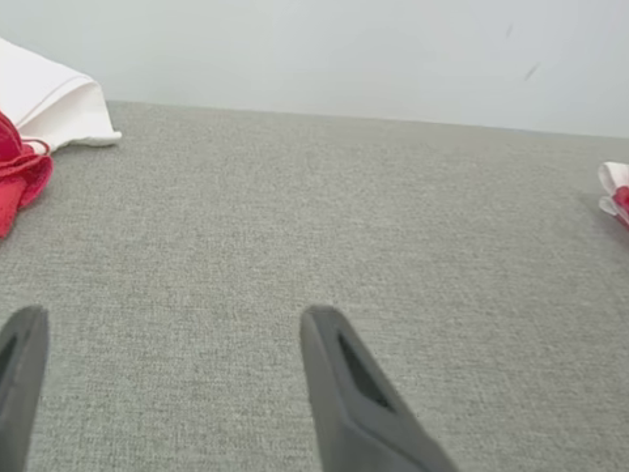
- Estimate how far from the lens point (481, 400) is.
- 22.0 centimetres.
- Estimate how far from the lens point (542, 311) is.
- 26.4 centimetres.
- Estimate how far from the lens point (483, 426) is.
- 21.2 centimetres.
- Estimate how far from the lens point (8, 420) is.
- 7.5 centimetres.
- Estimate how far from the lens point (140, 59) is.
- 56.1 centimetres.
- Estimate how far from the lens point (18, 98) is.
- 30.9 centimetres.
